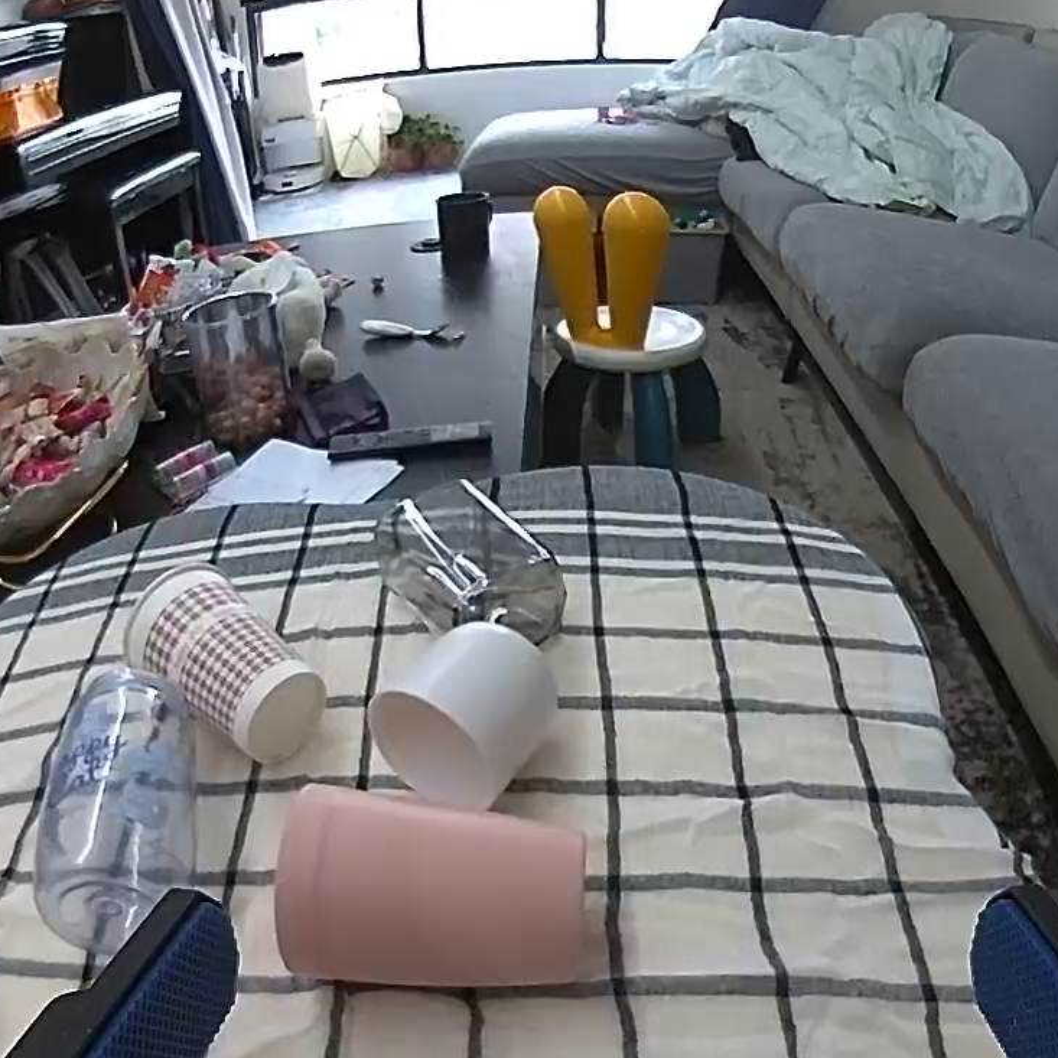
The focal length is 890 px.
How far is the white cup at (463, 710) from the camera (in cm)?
37.3
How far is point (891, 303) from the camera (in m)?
1.201
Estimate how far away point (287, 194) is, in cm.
389.8
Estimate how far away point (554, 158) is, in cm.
222.3
